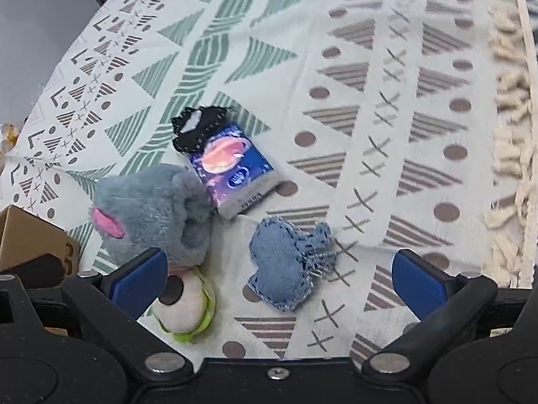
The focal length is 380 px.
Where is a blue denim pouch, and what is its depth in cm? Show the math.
Location: (288, 255)
Opposite edges: (286, 310), (295, 226)
Span in pixels = sqrt((295 - 286)^2 + (310 - 226)^2) = 84 px
Physical span: about 5.7 cm
Depth = focal length * physical span / span in pixels = 380 * 5.7 / 84 = 25.8 cm
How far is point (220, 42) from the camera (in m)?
0.426
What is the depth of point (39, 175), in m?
0.471
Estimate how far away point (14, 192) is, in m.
0.499
